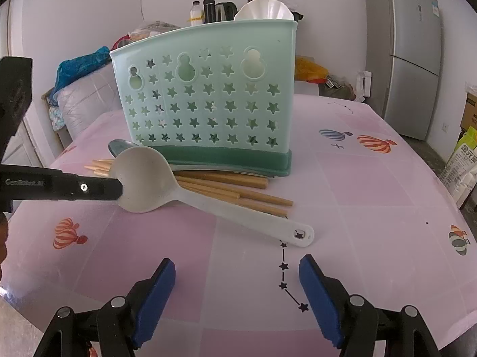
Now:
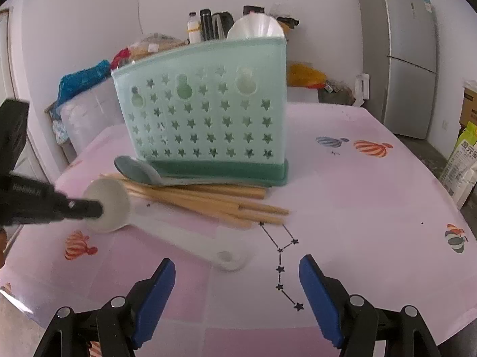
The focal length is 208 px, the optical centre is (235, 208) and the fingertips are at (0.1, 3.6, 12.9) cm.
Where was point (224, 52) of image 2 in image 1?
[231, 33]
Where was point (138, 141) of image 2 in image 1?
[134, 124]
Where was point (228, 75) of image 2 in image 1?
[234, 56]
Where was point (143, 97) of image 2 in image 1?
[142, 78]
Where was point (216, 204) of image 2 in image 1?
[215, 193]
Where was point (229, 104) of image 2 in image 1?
[234, 87]
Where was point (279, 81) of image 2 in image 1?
[288, 66]
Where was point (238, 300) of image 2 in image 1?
[238, 298]
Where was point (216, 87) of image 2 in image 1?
[221, 69]
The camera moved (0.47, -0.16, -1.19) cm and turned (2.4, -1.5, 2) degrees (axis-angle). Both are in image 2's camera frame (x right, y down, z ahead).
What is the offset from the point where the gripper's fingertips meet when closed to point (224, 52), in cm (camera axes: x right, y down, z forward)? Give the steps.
In image 1: (231, 33)
Lens distortion: too large to triangulate
Depth by eye ≈ 13.2 cm
Right of the camera ≈ -0.9 cm
Down from the camera ≈ -12.5 cm
Offset = (right, down, depth) - fingertips = (-0.9, -12.5, 13.2) - (0.1, 3.6, 12.9) = (-1.0, -16.1, 0.3) cm
Would the fingertips close on that exact spot? no
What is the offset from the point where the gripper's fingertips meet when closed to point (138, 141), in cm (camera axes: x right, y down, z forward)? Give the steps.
In image 1: (134, 124)
Lens distortion: too large to triangulate
Depth by eye ≈ 21.5 cm
Right of the camera ≈ -11.4 cm
Down from the camera ≈ -7.9 cm
Offset = (right, down, depth) - fingertips = (-11.4, -7.9, 21.5) - (0.1, 3.6, 12.9) = (-11.5, -11.5, 8.6) cm
Would the fingertips close on that exact spot? no
